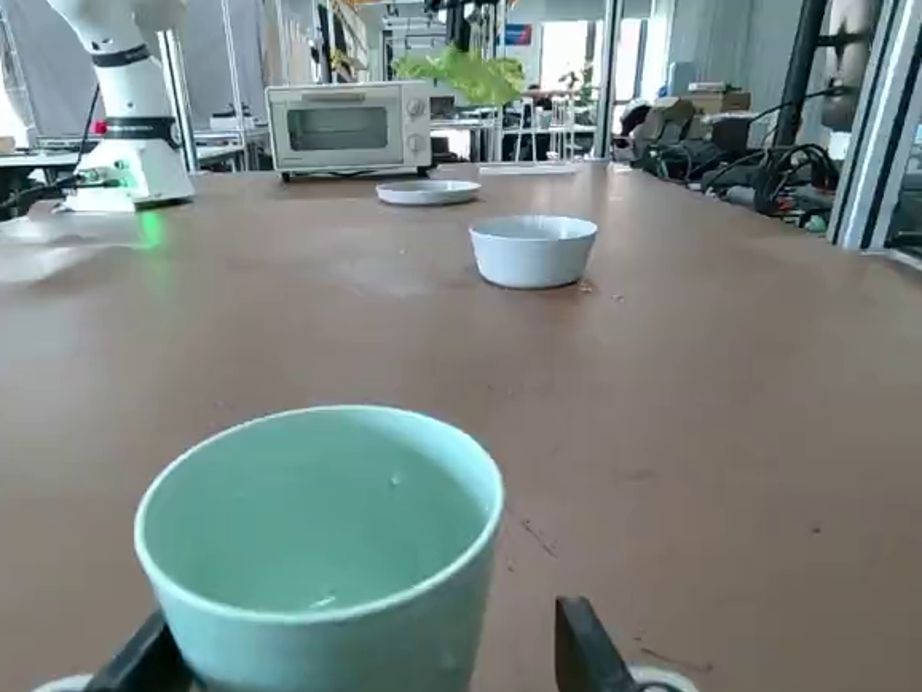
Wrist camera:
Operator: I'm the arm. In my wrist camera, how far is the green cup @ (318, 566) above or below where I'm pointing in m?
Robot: 0.006 up
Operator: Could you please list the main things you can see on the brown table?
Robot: Cup, bowl, plate, toaster oven, robot arm, cables
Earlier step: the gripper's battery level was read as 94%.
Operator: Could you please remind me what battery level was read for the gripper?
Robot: 94%
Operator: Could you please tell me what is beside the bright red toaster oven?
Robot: The toaster oven is actually white or cream, not red.
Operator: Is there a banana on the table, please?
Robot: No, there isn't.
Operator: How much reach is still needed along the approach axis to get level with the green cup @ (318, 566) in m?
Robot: 0.008
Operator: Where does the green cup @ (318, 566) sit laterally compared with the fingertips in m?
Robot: 0.017 to the left
